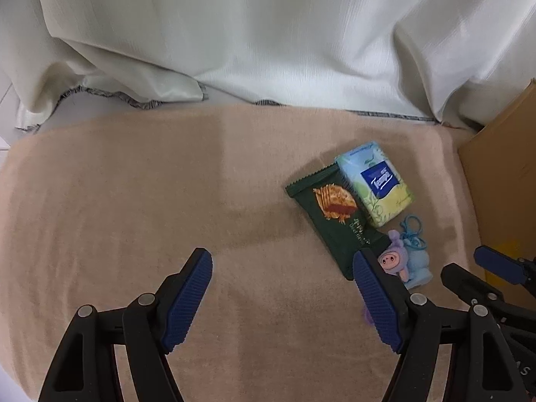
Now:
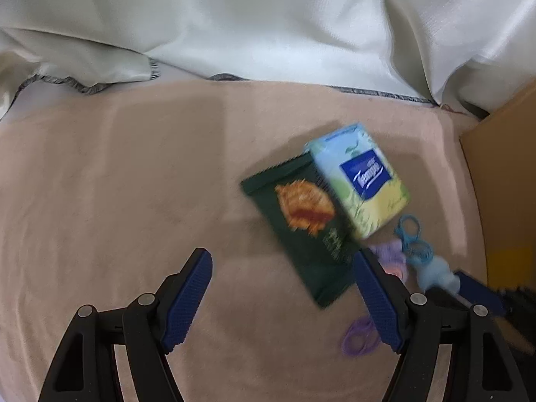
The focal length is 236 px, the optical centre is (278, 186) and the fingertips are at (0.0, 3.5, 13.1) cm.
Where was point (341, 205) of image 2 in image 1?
[362, 202]
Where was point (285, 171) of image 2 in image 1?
[318, 177]
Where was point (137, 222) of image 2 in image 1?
[201, 218]
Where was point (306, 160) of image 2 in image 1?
[334, 169]
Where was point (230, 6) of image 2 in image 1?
[271, 45]
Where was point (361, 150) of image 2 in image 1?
[376, 162]
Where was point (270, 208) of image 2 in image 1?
[309, 205]
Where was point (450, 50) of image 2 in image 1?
[446, 79]
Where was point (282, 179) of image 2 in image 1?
[317, 184]
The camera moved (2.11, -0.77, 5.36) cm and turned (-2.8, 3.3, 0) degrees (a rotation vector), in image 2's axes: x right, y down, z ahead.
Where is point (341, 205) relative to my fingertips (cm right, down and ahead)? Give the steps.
Same point in image 1: (362, 202)
Lens distortion: too large to triangulate
Depth by eye ≈ 14.8 cm
Right of the camera = (x − centre x) × depth ÷ focal length = (341 − 278) × 14.8 ÷ 236 = 4.0 cm
Down from the camera = (y − centre y) × depth ÷ focal length = (205 − 186) × 14.8 ÷ 236 = 1.2 cm
From the fingertips = (right, down, depth) − fingertips = (4.0, 1.2, 14.8) − (0.0, 3.5, 13.1) = (4.0, -2.3, 1.7) cm
Would closing now pinch that exact spot? no
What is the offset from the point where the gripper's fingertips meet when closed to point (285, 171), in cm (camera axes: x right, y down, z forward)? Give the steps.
Same point in image 1: (318, 177)
Lens distortion: too large to triangulate
Depth by eye ≈ 15.8 cm
Right of the camera = (x − centre x) × depth ÷ focal length = (285 − 278) × 15.8 ÷ 236 = 0.5 cm
Down from the camera = (y − centre y) × depth ÷ focal length = (171 − 186) × 15.8 ÷ 236 = -1.0 cm
From the fingertips = (right, down, depth) − fingertips = (0.5, -1.0, 15.8) − (0.0, 3.5, 13.1) = (0.5, -4.5, 2.7) cm
Would closing now pinch that exact spot? no
